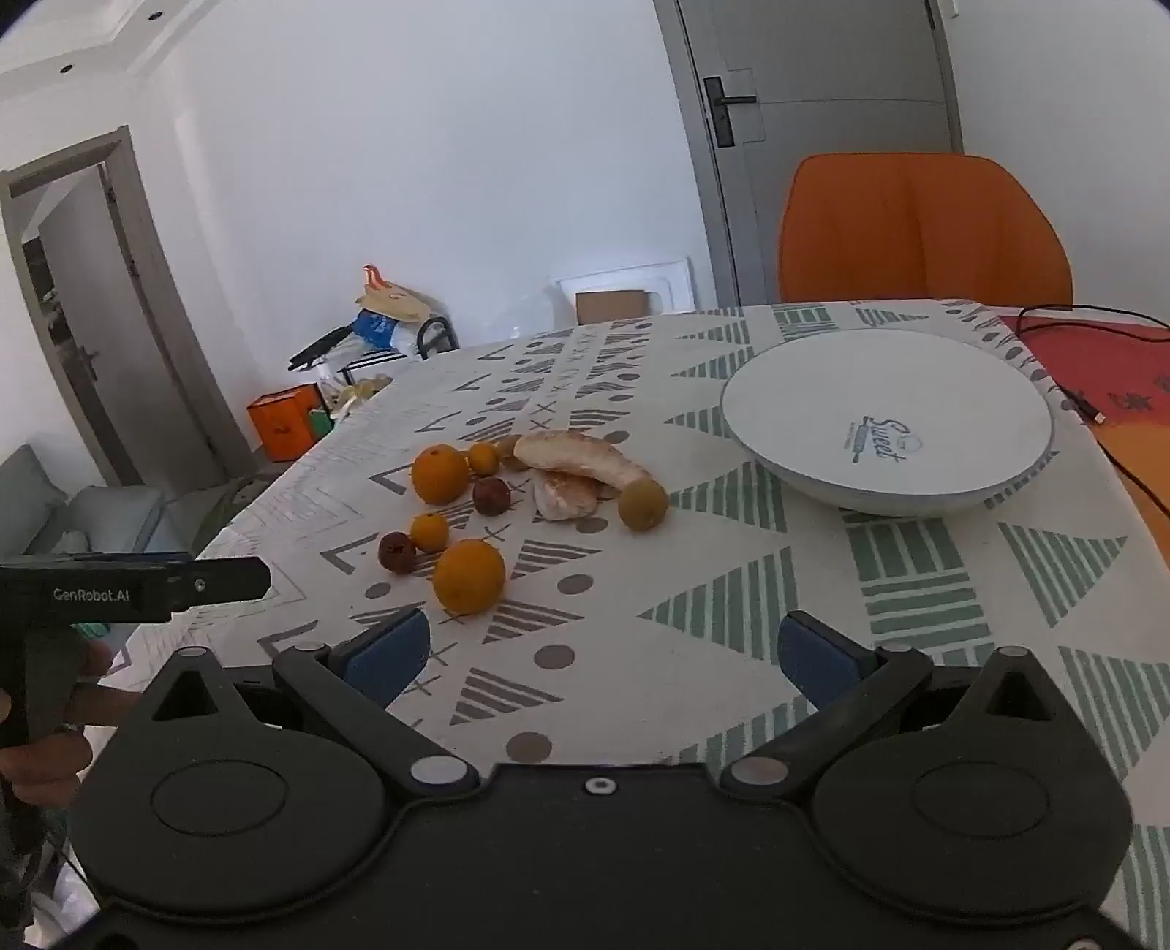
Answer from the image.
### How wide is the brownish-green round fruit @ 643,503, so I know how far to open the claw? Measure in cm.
Looks like 2.7 centimetres.

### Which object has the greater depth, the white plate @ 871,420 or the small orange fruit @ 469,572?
I'd go with the white plate.

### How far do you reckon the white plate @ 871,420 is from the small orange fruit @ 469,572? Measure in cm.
roughly 26.2 centimetres

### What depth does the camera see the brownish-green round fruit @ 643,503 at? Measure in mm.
The depth is 289 millimetres.

